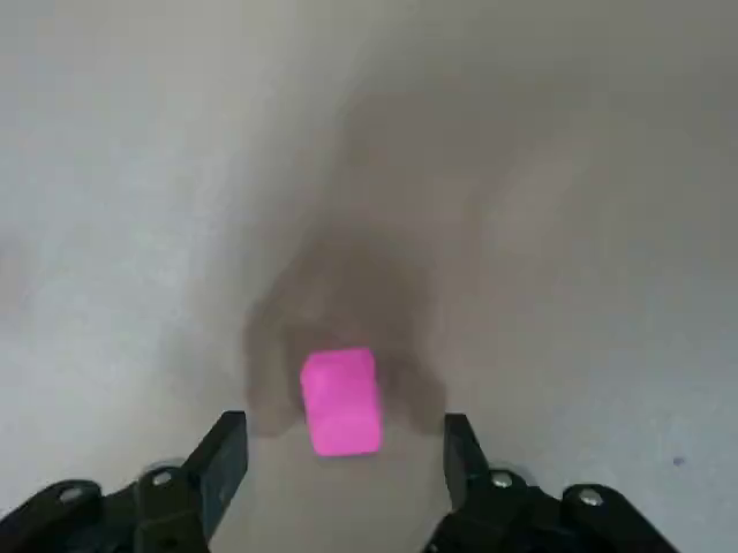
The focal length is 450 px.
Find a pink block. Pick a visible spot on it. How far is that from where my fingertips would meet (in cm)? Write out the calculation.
Where the fingertips would meet: pixel (347, 428), depth ≈ 15.6 cm
Pink block: pixel (341, 402), depth ≈ 14.2 cm
Forward = object depth - fingertip depth = 14.2 - 15.6 = -1.4 cm
Right of the fingertips ≈ -0.1 cm
Down from the fingertips ≈ -1.3 cm
Distance = √(forward² + right² + down²) = √((-1.4)² + (-0.1)² + (-1.3)²) = 1.9 cm
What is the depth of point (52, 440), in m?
0.166
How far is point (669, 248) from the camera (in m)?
0.136
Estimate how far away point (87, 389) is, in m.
0.160
